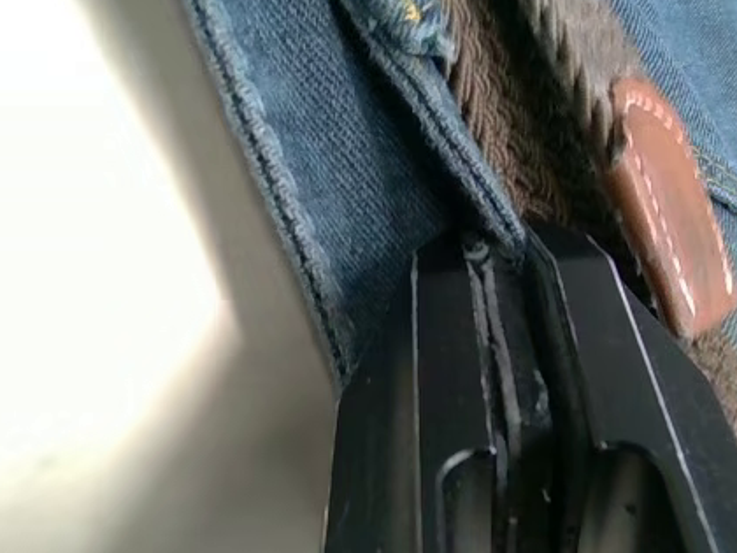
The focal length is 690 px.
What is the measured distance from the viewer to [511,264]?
81 mm

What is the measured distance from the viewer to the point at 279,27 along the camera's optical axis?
8.6 centimetres

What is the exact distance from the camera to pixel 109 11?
90 mm

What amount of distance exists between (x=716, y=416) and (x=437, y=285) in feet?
0.102

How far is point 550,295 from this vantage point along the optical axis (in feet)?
0.232

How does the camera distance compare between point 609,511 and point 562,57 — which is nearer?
point 609,511

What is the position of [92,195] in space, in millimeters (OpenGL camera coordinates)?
(-32, 10, -84)

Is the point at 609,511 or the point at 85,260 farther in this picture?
the point at 85,260

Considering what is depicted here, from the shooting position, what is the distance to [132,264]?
0.280 feet

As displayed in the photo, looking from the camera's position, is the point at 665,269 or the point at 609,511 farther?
the point at 665,269

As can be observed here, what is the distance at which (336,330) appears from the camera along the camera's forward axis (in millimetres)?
87

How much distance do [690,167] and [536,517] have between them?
5.6 centimetres

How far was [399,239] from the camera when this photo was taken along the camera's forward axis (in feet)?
0.297

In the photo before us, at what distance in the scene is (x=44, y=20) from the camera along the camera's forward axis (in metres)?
0.085

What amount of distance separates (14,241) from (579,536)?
0.067 meters

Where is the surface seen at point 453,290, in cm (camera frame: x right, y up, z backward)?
(0.9, -0.1, -7.4)

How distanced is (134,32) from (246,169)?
2.2 cm

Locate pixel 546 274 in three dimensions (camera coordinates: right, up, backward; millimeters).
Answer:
(20, 0, -74)

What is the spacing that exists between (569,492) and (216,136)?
0.210 ft

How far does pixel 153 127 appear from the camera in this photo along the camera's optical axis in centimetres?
9.0
